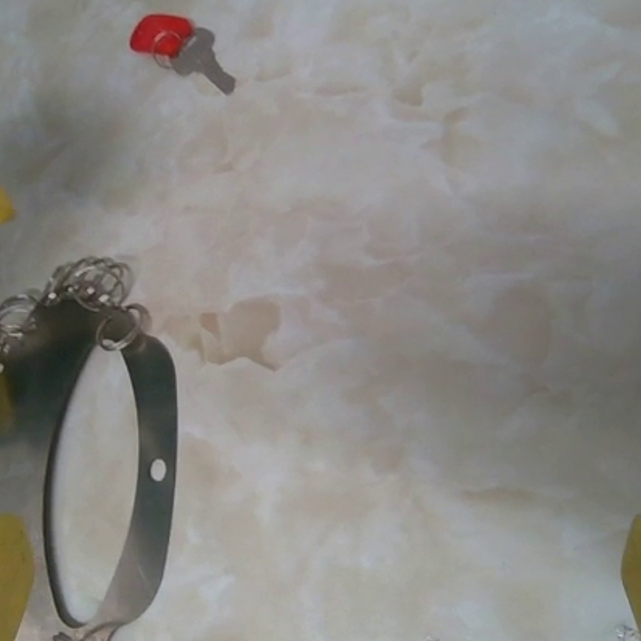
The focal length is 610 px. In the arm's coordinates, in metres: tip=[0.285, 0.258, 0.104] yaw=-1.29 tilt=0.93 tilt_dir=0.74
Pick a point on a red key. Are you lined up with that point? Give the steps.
Red key: at (160, 36)
Going straight down, the gripper lands at: (500, 540)
Error right in the image ≈ -0.143 m
Error up in the image ≈ 0.240 m
Image right, in the arm's axes = (cos(yaw), sin(yaw)) = (cos(-1.29), sin(-1.29)) = (0.277, -0.961)
Image up, in the arm's axes = (-sin(yaw), cos(yaw)) = (0.961, 0.277)
Move = error right × image right + error up × image up = -0.143 × (0.277, -0.961) + 0.240 × (0.961, 0.277) = (0.191, 0.204) m
Goal = tip + move = (0.285, 0.258) + (0.191, 0.204) = (0.476, 0.462) m
Length of the move = √(0.191² + 0.204²) = 0.279 m
Lined up (within 0.02 m)? 0.279 ≥ 0.02, so no
